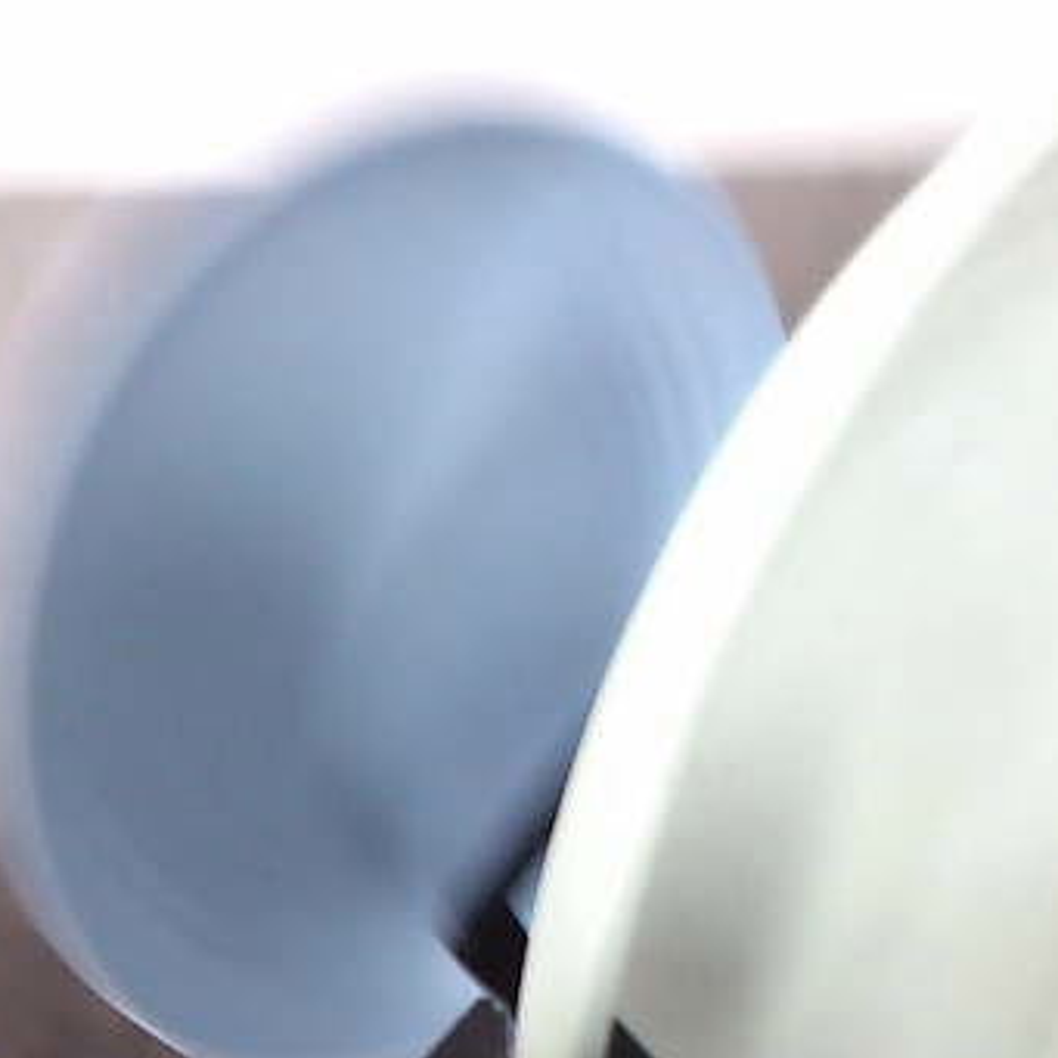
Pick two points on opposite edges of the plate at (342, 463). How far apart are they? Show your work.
Physical size ≈ 17.9 cm
Opposite edges: (97, 985), (504, 118)
Size in pixels = √((504 - 97)² + (985 - 118)²) = 958 px
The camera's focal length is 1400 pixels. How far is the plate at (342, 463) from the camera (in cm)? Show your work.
Distance = focal length · physical size / size in pixels = 1400 · 17.9 / 958 = 26.2 cm
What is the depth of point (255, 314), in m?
0.256
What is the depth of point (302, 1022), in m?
0.304
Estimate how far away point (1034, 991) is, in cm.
19.2
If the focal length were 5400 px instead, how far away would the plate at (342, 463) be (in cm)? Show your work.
Distance = focal length · physical size / size in pixels = 5400 · 17.9 / 958 = 100.9 cm
